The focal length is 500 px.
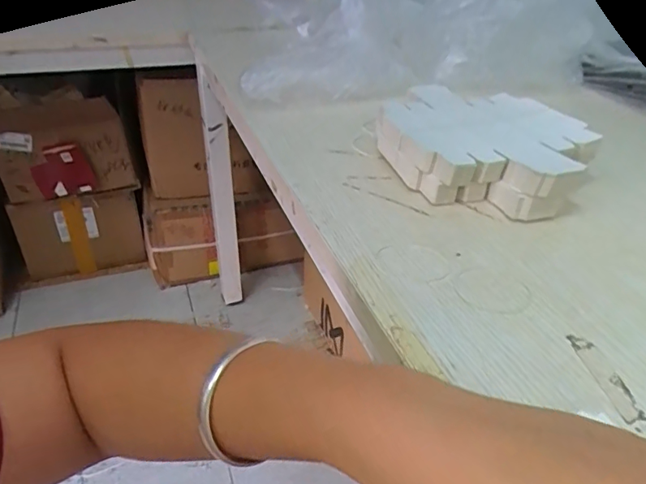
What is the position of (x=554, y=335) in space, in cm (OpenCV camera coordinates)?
(15.9, 6.4, 34.0)

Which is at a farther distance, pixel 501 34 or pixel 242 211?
pixel 242 211

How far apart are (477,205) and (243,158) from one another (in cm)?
89.3

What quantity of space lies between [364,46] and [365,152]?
30.9 cm

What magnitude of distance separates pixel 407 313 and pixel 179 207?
1086 mm

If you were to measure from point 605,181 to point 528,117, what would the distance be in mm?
104

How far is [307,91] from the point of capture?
25.55 inches

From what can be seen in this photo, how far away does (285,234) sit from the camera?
4.823 ft

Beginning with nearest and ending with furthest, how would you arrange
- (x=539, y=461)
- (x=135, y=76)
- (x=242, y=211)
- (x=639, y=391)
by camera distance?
(x=539, y=461) → (x=639, y=391) → (x=135, y=76) → (x=242, y=211)

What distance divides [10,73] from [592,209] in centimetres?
122.8

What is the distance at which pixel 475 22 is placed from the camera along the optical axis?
2.307ft

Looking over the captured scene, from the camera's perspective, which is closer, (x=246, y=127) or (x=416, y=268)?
(x=416, y=268)

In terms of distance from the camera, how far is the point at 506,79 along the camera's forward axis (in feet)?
2.388

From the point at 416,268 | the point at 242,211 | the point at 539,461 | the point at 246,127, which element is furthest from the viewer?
the point at 242,211

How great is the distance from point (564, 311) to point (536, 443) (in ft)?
0.758

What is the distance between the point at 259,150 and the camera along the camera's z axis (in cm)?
65.6

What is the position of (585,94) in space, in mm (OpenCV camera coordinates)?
(402, -225, 759)

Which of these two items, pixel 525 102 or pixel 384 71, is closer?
pixel 525 102

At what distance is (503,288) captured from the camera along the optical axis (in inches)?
14.88

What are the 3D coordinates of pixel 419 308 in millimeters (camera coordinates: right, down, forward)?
(71, 49, 365)

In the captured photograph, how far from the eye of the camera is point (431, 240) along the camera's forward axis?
0.428m

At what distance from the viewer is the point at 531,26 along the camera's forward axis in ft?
2.325

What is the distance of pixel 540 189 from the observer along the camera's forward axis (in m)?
0.438
